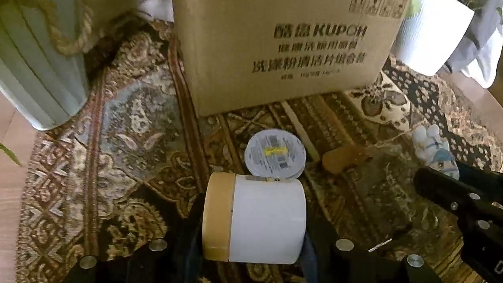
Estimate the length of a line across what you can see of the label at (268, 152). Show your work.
Real span ≈ 4.9 cm
Edges: (244, 149), (306, 157)
Span in pixels = √((306 − 244)² + (157 − 149)²) = 63 px
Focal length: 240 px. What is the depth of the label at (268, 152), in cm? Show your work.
Distance = focal length × real span / span in pixels = 240 × 4.9 / 63 = 18.7 cm
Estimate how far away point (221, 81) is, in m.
0.20
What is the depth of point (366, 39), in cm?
21.4
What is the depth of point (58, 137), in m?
0.20
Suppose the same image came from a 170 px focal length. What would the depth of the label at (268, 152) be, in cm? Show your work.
Distance = focal length × real span / span in pixels = 170 × 4.9 / 63 = 13.2 cm
